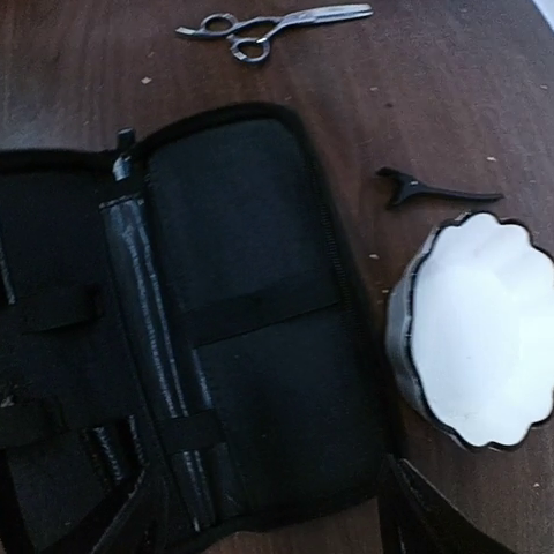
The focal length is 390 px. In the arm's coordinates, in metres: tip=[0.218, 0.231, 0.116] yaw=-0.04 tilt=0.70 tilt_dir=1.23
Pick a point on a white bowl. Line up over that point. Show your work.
White bowl: pixel (486, 329)
Spot straight below the gripper: (226, 431)
Gap right in the picture ≈ 0.168 m
Gap up in the picture ≈ 0.050 m
Picture right, in the arm's axes = (cos(yaw), sin(yaw)) = (cos(-0.04), sin(-0.04)) = (0.999, -0.040)
Picture up, in the arm's axes = (-sin(yaw), cos(yaw)) = (0.040, 0.999)
Move = gap right * picture right + gap up * picture up = 0.168 * (0.999, -0.040) + 0.050 * (0.040, 0.999) = (0.170, 0.043) m
New position = tip + move = (0.218, 0.231) + (0.170, 0.043) = (0.388, 0.274) m
Distance to move = sqrt(0.170^2 + 0.043^2) = 0.175 m
Lined up to begin with (within 0.02 m)? 0.175 >= 0.02, so no
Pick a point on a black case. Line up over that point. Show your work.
Black case: pixel (180, 335)
Spot straight below the gripper: (226, 431)
Gap right in the picture ≈ -0.023 m
Gap up in the picture ≈ 0.048 m
Picture right, in the arm's axes = (cos(yaw), sin(yaw)) = (cos(-0.04), sin(-0.04)) = (0.999, -0.040)
Picture up, in the arm's axes = (-sin(yaw), cos(yaw)) = (0.040, 0.999)
Move = gap right * picture right + gap up * picture up = -0.023 * (0.999, -0.040) + 0.048 * (0.040, 0.999) = (-0.021, 0.049) m
New position = tip + move = (0.218, 0.231) + (-0.021, 0.049) = (0.197, 0.280) m
Distance to move = sqrt((-0.021)^2 + 0.049^2) = 0.053 m
Lined up to begin with (within 0.02 m)? 0.053 >= 0.02, so no
